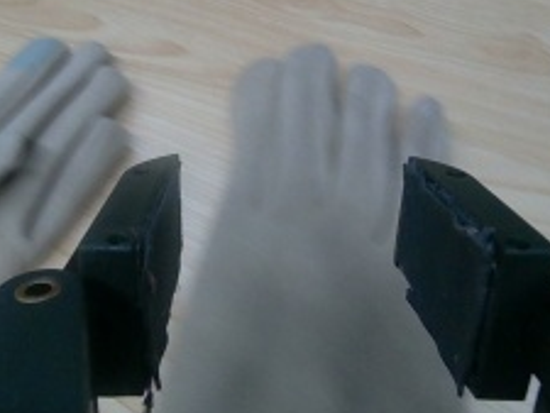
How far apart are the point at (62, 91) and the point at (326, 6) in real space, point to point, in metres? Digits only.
0.136
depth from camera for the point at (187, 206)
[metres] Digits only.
0.204
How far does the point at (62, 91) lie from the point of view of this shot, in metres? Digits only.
0.216
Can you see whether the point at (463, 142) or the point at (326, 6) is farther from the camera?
point at (326, 6)
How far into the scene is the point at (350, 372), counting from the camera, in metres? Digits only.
0.162
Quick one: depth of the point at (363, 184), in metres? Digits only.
0.193
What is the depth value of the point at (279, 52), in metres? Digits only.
0.248
